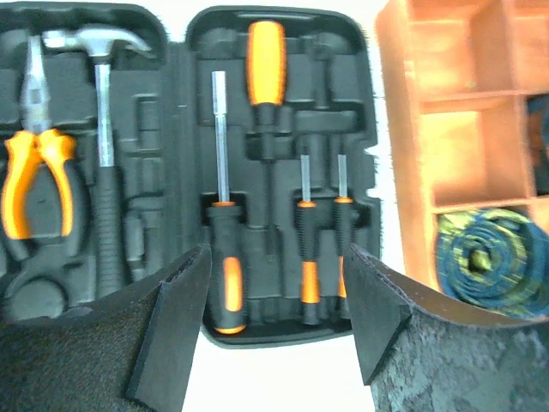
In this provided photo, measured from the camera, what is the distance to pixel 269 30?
256 mm

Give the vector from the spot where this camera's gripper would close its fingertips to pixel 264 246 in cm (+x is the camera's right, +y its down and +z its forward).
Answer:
(-0.9, 1.0, 11.0)

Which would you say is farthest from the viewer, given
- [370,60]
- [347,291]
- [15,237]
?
[370,60]

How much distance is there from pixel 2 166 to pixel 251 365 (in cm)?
24.3

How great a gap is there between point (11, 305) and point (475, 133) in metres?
0.41

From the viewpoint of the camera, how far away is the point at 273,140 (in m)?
0.26

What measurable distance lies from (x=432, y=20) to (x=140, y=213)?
0.30m

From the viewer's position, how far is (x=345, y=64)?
27.1 centimetres

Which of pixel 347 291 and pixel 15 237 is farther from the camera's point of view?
pixel 15 237

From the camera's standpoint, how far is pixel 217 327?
0.820 ft

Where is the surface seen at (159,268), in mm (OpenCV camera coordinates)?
(-87, 43, 245)

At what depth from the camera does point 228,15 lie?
256mm

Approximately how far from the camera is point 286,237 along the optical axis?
258 mm

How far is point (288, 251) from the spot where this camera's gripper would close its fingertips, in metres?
0.11

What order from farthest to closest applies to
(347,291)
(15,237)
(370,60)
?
(370,60) > (15,237) > (347,291)

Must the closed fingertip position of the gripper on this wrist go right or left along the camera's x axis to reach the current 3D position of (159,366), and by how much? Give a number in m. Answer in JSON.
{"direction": "left", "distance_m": 0.030}

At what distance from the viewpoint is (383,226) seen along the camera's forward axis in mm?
292

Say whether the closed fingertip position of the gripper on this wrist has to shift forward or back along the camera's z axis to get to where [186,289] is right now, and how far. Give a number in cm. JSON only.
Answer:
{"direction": "back", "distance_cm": 3.7}

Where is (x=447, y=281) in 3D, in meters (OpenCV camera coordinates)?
(0.123, 0.051, 0.241)

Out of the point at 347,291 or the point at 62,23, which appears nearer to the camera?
the point at 347,291

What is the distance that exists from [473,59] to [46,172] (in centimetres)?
36.6

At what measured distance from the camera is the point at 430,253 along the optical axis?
0.25 meters

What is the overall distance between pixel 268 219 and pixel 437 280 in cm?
13.3

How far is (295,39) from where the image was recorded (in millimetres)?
275

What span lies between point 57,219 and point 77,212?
0.65 inches

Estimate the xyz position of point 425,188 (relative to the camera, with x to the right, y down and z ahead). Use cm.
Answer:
(11.0, -1.6, 24.8)
